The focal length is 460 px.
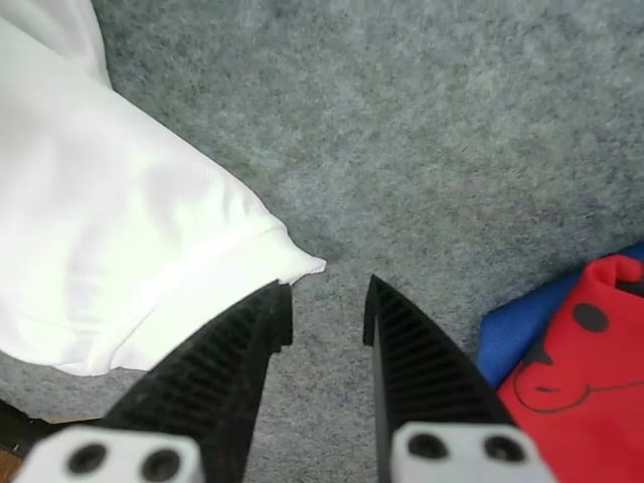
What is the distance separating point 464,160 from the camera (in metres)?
0.164

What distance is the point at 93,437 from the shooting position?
0.245 ft

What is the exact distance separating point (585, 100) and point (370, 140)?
7.0 centimetres

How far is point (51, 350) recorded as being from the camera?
0.211 meters

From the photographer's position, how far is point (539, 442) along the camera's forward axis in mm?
183

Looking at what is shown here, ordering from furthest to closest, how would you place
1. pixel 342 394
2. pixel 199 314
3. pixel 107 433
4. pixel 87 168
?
pixel 342 394, pixel 199 314, pixel 87 168, pixel 107 433

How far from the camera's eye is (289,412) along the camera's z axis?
0.244 metres

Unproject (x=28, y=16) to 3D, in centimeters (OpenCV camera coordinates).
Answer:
(-9.4, -7.2, 14.9)

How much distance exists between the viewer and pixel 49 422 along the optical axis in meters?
0.268

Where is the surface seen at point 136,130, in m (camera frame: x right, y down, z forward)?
(-0.065, -0.039, 0.166)

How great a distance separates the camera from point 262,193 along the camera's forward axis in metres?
0.177

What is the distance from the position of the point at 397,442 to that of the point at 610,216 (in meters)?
0.141

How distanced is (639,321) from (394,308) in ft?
0.280

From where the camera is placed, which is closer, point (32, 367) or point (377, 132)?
point (377, 132)

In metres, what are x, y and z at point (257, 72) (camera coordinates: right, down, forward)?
(-0.020, -0.055, 0.154)

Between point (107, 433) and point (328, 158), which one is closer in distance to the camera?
point (107, 433)

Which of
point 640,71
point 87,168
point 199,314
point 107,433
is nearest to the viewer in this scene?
point 107,433

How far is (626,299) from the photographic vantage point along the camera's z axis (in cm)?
14.2

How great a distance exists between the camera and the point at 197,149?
17.0 cm

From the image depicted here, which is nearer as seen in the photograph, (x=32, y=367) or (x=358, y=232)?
(x=358, y=232)

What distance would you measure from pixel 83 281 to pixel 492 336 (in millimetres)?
172

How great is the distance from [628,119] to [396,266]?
94mm

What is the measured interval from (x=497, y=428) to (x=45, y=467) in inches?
2.87
